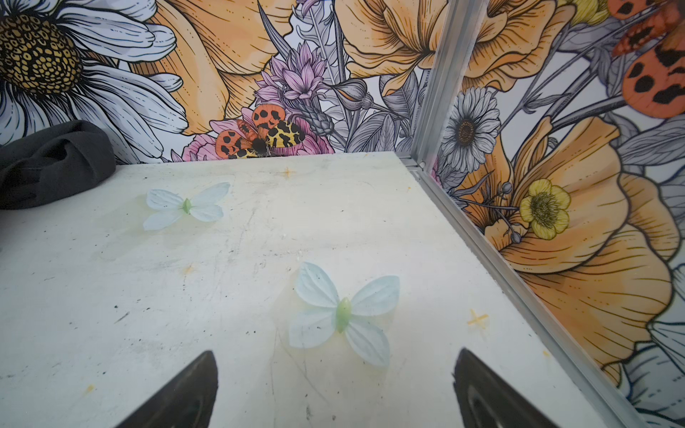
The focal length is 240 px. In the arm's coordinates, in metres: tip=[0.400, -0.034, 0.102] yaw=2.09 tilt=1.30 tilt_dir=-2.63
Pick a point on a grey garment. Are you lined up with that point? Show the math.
Grey garment: pixel (55, 162)
Going straight down, the gripper lands at: (327, 423)
Offset right in the image ≈ -0.343 m
Offset up in the image ≈ 0.239 m
Image right, in the arm's axes = (cos(yaw), sin(yaw)) = (cos(2.09), sin(2.09)) = (-0.496, 0.868)
Image up, in the arm's axes = (-sin(yaw), cos(yaw)) = (-0.868, -0.496)
Move = offset right × image right + offset up × image up = -0.343 × (-0.496, 0.868) + 0.239 × (-0.868, -0.496) = (-0.037, -0.416) m
Target = tip + move = (0.400, -0.034) + (-0.037, -0.416) = (0.363, -0.450) m
Distance to move = √((-0.037)² + (-0.416)²) = 0.418 m
Lined up (within 0.02 m)? 0.418 ≥ 0.02, so no
